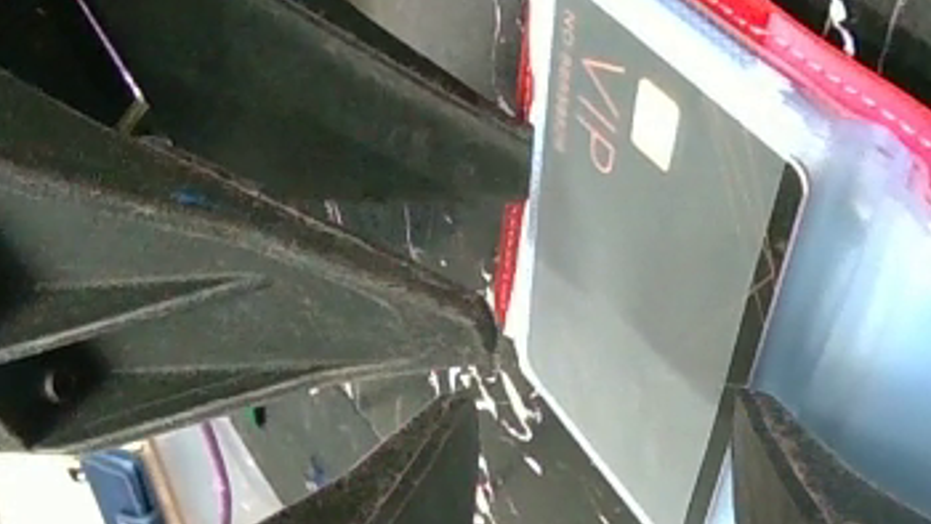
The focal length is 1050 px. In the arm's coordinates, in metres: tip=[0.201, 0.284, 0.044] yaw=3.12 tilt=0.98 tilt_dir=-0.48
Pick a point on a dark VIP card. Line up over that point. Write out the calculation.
Dark VIP card: pixel (668, 214)
Going straight down, the gripper lands at: (691, 379)
Offset right in the picture ≈ -0.006 m
Offset up in the picture ≈ 0.026 m
Picture right, in the arm's axes = (cos(yaw), sin(yaw)) = (cos(3.12), sin(3.12)) = (-1.000, 0.022)
Picture up, in the arm's axes = (-sin(yaw), cos(yaw)) = (-0.022, -1.000)
Move = offset right × picture right + offset up × picture up = -0.006 × (-1.000, 0.022) + 0.026 × (-0.022, -1.000) = (0.005, -0.026) m
New position = tip + move = (0.201, 0.284) + (0.005, -0.026) = (0.206, 0.258) m
Length of the move = √(0.005² + (-0.026)²) = 0.026 m
Lined up before moving (within 0.02 m)? 0.026 ≥ 0.02, so no
